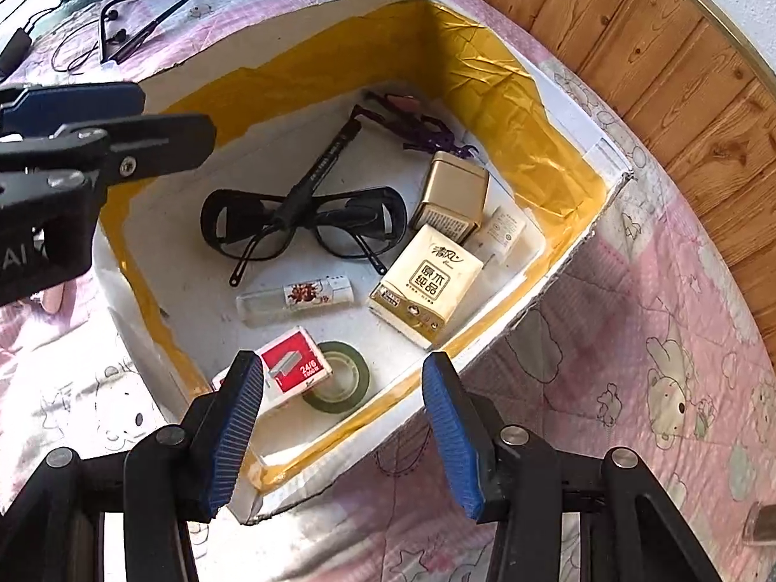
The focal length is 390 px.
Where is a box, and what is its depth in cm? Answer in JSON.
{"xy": [279, 84], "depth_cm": 27.6}
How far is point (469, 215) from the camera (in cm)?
26.4
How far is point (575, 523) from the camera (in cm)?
22.1
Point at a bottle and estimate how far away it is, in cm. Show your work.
Location: (258, 308)
Endpoints: (238, 312), (351, 288)
Size in pixels = sqrt((351 - 238)^2 + (312 - 288)^2) = 116 px
True size ≈ 8.1 cm
Depth = focal length * true size / size in pixels = 390 * 8.1 / 116 = 27.2 cm
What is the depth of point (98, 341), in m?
0.242
